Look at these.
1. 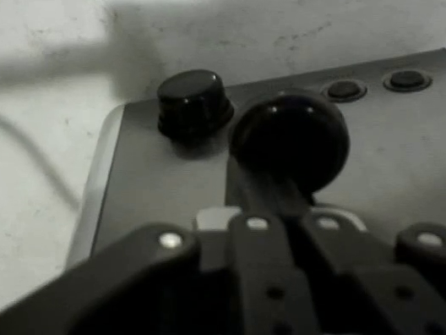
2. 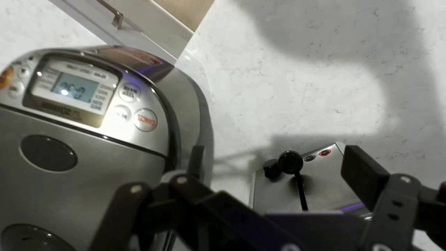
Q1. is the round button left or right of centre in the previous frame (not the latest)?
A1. Right

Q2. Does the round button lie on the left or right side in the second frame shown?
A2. Left

